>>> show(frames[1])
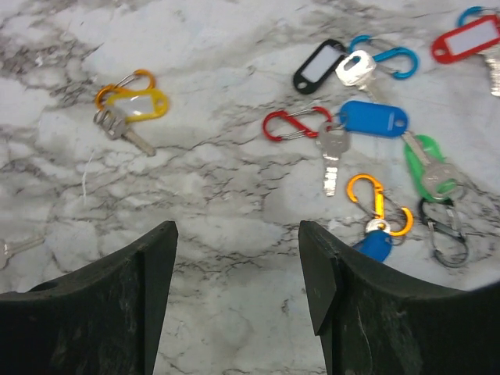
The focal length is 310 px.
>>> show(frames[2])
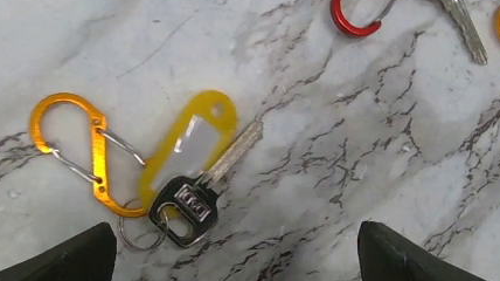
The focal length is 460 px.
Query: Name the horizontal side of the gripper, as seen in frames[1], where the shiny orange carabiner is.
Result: right
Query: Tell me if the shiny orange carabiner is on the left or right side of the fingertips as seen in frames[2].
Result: left
